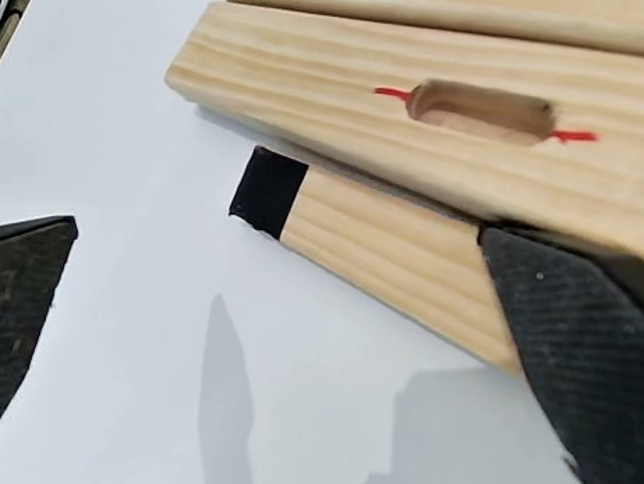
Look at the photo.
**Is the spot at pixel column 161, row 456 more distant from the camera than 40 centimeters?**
no

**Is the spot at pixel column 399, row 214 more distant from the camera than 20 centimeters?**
no

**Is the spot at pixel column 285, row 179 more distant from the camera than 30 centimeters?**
no

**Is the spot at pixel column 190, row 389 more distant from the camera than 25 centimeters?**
no

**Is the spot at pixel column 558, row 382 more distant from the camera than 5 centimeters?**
yes

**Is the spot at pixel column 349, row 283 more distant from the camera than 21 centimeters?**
no

